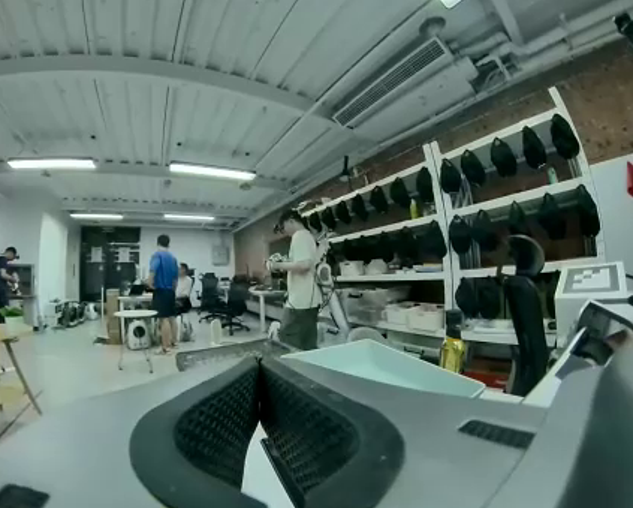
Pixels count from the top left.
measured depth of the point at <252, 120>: 2.577 m
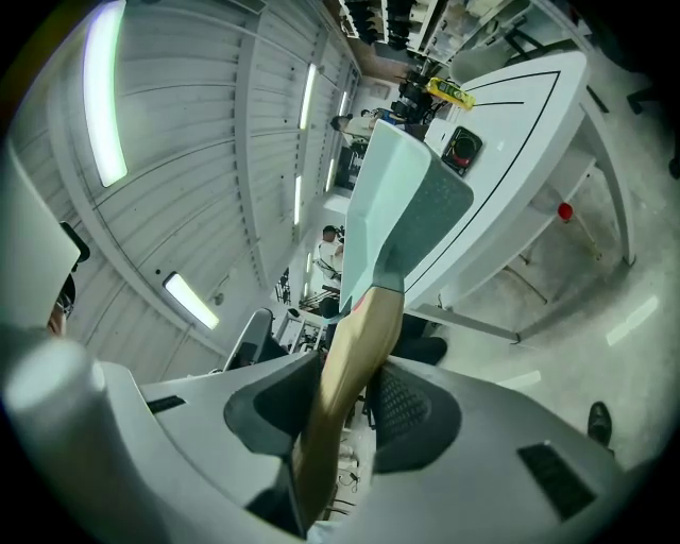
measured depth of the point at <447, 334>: 1.267 m
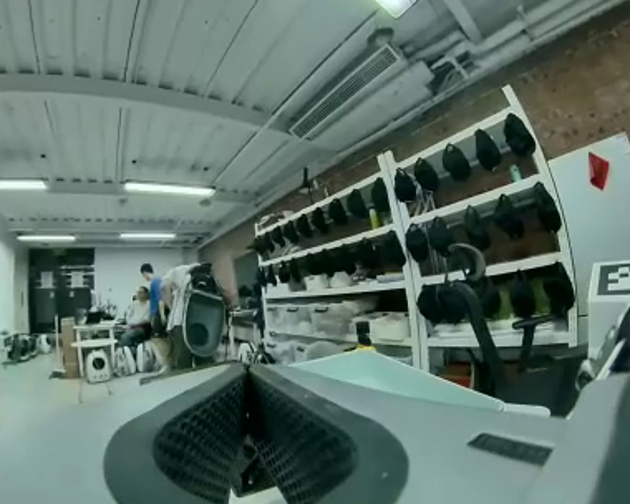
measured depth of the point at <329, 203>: 2.548 m
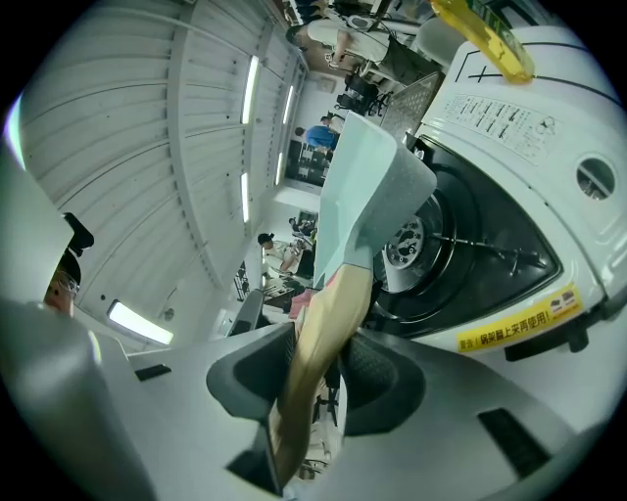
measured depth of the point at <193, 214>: 1.978 m
